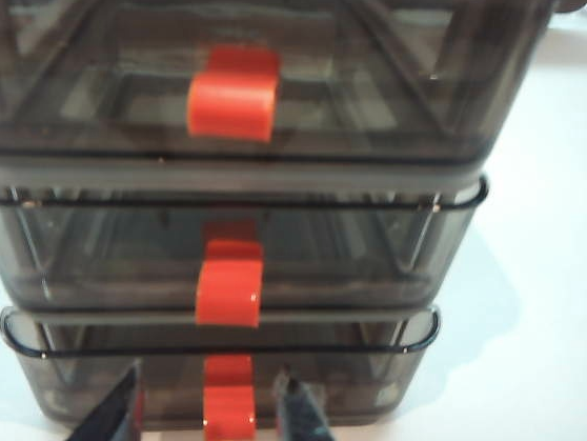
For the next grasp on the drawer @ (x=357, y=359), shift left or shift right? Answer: Right, I think.
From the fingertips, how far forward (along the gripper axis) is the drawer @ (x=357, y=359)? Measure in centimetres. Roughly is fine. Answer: Something like 4 cm.
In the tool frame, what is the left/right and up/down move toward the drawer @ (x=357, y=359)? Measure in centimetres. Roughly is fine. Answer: Shift 4 cm to the right and 4 cm down.
